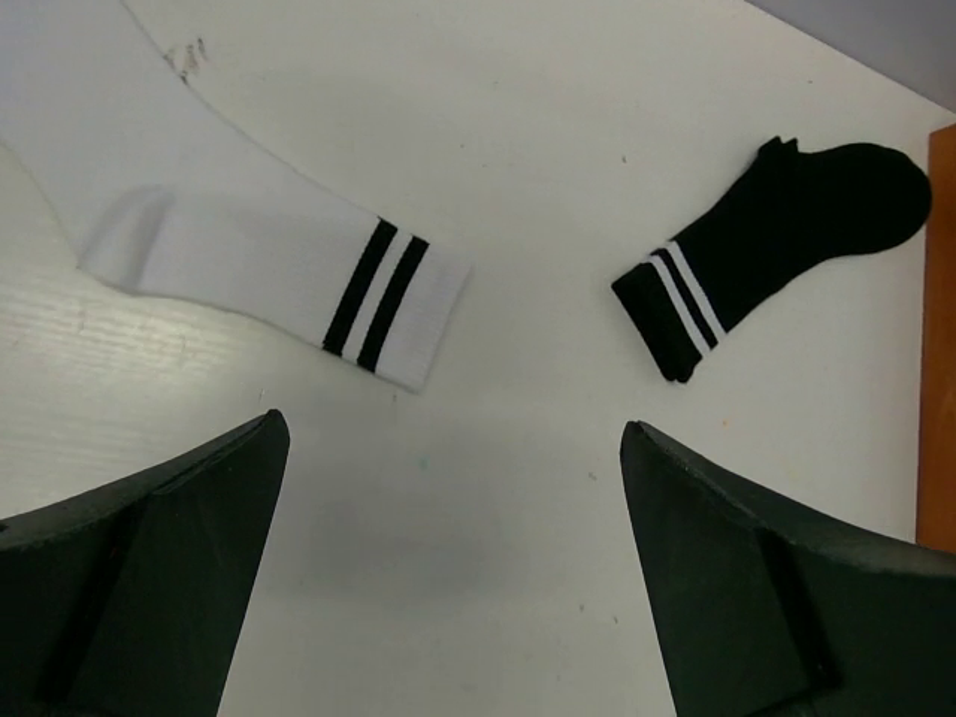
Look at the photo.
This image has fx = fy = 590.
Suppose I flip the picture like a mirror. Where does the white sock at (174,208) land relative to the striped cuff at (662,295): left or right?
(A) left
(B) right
B
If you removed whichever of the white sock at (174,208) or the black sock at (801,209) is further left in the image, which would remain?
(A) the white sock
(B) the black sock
B
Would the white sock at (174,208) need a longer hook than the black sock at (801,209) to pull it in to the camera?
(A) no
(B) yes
A
